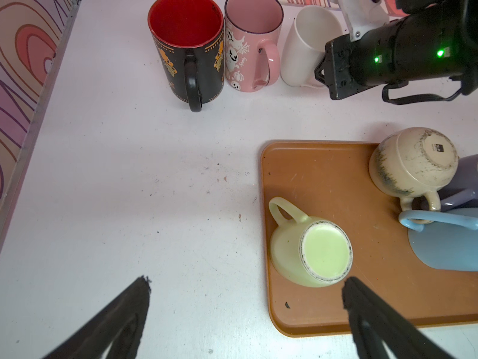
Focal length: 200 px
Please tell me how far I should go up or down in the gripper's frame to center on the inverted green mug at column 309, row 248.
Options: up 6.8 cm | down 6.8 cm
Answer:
down 6.8 cm
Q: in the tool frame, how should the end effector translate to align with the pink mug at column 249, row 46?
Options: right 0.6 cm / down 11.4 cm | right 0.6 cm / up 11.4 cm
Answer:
right 0.6 cm / up 11.4 cm
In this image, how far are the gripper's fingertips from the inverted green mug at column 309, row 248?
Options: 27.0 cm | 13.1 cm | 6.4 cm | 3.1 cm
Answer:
13.1 cm
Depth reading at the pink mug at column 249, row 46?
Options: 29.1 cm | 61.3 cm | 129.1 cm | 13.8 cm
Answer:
29.1 cm
